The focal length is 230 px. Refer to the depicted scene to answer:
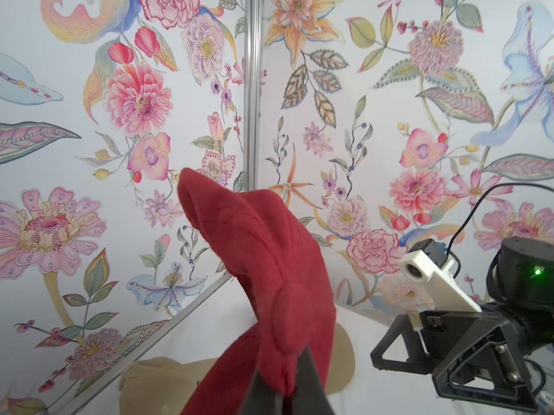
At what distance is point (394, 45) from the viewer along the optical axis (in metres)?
0.50

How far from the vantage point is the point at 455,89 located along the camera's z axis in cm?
47.3

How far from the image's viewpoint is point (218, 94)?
0.61 metres

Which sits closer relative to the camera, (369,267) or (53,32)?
(53,32)

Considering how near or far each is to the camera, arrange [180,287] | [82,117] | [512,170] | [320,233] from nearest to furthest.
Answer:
[82,117] → [512,170] → [180,287] → [320,233]

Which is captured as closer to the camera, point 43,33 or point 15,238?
point 43,33

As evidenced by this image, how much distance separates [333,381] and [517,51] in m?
0.70

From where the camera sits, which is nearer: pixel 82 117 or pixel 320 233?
pixel 82 117

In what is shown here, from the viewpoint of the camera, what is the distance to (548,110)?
414 mm

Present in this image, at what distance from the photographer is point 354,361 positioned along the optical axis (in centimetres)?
50.4

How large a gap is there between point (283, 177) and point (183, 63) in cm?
38.0

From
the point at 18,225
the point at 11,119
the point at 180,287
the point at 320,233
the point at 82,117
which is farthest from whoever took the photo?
the point at 320,233

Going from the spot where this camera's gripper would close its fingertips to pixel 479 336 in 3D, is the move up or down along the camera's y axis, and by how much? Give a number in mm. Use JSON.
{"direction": "down", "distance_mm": 59}

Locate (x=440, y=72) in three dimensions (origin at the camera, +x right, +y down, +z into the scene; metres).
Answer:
(0.350, -0.271, 0.477)

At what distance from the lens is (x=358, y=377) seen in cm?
49.0

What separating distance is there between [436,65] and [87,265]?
0.78 meters

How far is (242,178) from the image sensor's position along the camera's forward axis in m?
0.77

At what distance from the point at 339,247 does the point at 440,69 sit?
1.578 feet

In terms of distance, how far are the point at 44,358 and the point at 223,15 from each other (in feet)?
2.43

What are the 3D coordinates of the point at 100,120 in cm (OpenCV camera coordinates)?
(-29.7, -13.8, 40.5)

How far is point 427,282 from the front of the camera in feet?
0.87

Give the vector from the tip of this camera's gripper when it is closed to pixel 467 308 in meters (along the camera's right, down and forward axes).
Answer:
(0.210, 0.058, 0.158)

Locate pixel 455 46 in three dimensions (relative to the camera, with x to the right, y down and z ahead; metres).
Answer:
(0.366, -0.308, 0.452)

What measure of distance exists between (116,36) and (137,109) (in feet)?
0.36

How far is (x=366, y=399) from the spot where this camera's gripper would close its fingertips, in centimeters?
49.7

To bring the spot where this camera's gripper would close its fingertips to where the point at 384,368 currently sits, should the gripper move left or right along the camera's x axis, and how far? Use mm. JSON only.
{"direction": "right", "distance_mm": 127}

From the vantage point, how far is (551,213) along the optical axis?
451 millimetres
